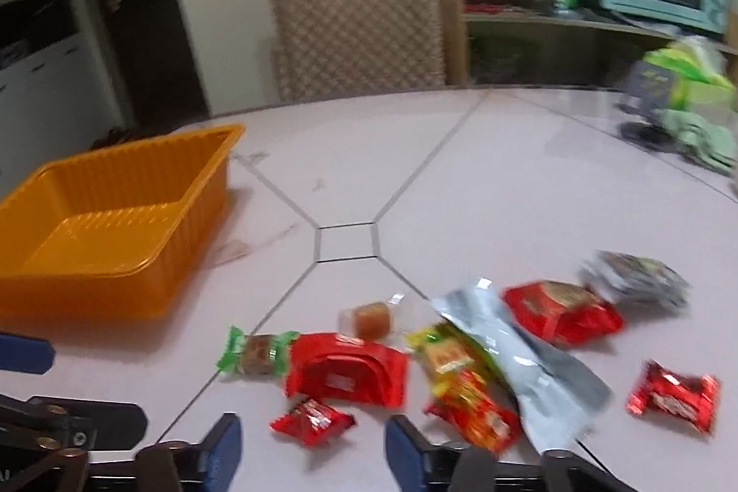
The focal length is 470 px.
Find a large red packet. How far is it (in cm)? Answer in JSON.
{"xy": [332, 366], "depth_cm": 24.0}
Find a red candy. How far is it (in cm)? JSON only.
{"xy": [311, 423], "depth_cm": 22.4}
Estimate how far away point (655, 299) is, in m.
0.243
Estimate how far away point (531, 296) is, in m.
0.249
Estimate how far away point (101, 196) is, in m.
0.470
